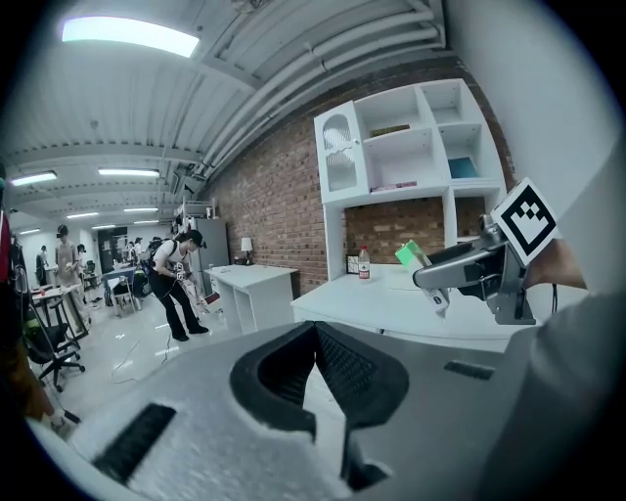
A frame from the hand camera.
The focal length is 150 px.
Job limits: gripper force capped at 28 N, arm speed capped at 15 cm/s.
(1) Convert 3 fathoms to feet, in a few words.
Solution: 18 feet
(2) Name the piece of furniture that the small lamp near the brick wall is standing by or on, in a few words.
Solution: A white desk or cabinet.
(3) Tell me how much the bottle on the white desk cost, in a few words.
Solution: Can't tell from the photo.
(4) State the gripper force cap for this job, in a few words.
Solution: 28 N
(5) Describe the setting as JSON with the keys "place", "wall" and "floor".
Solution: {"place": "indoor workshop or office", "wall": "brick", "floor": "white, shiny"}
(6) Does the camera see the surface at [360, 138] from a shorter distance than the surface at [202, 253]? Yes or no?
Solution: Yes.
